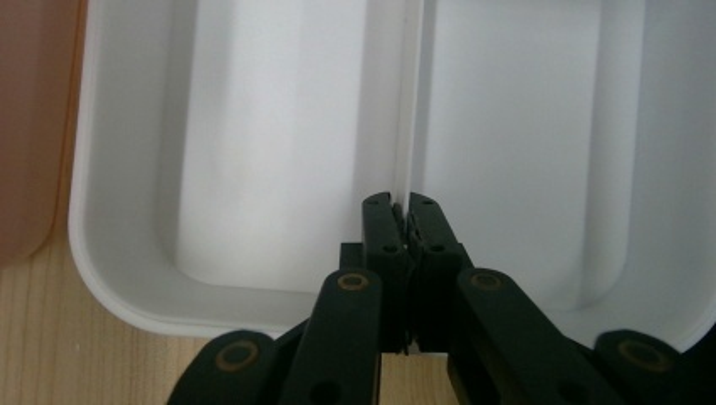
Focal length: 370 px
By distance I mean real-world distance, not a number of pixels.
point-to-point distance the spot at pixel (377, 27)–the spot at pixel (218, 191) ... 3 inches
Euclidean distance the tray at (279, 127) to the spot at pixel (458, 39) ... 3 inches
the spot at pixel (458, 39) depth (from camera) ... 5 inches
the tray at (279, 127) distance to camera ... 5 inches
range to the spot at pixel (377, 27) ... 5 inches
